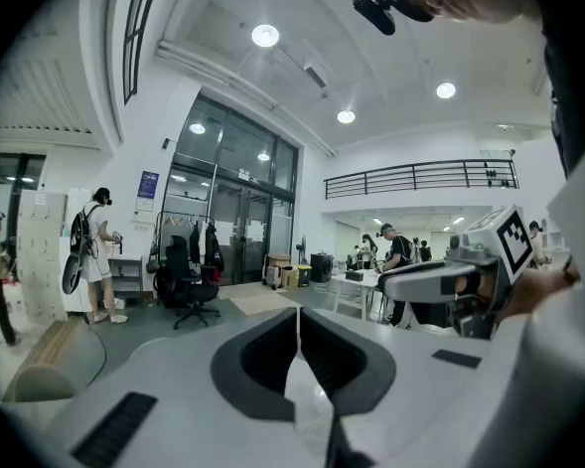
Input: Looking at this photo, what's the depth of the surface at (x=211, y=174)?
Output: around 2932 millimeters
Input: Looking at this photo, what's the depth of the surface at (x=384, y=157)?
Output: around 3729 millimeters
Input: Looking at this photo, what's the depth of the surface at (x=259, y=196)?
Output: around 3860 millimeters
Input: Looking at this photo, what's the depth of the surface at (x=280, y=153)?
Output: around 4332 millimeters
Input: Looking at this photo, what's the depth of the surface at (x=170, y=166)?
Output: around 2186 millimeters
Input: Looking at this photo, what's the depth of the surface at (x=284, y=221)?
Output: around 4437 millimeters
